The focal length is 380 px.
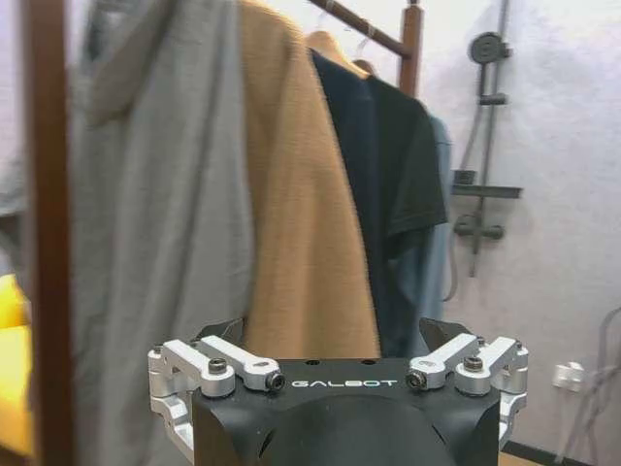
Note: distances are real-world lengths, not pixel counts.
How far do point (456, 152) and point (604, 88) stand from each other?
0.547 m

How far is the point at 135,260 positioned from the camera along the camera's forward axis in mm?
356

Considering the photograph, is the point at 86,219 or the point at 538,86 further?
the point at 538,86

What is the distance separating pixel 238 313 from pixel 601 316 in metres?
1.627

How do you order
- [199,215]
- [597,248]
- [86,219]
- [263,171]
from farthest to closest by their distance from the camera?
[597,248] > [86,219] > [263,171] > [199,215]

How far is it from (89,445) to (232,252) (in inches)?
12.47

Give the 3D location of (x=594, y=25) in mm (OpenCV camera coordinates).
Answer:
(1031, -778, 1388)

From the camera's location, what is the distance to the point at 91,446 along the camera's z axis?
42.8 centimetres

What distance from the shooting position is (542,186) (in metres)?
1.494

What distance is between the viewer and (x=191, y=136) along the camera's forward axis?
0.988 ft

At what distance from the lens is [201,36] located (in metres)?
0.309

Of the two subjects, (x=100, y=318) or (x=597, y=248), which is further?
(x=597, y=248)

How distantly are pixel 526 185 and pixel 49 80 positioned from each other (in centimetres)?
160.0

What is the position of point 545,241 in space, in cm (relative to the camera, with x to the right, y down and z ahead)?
(92.4, 1.2, 150.3)

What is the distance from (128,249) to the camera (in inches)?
14.14

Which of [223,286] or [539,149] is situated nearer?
[223,286]

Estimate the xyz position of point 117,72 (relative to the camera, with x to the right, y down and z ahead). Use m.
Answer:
(-0.178, -0.152, 0.346)

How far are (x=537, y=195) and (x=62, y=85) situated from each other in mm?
1602

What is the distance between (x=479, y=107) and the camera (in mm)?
1555

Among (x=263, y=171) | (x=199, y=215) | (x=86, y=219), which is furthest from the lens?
(x=86, y=219)

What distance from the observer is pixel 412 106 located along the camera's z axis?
0.531 meters

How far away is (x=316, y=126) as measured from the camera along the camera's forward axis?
34.4 centimetres

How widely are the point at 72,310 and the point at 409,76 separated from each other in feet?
2.704
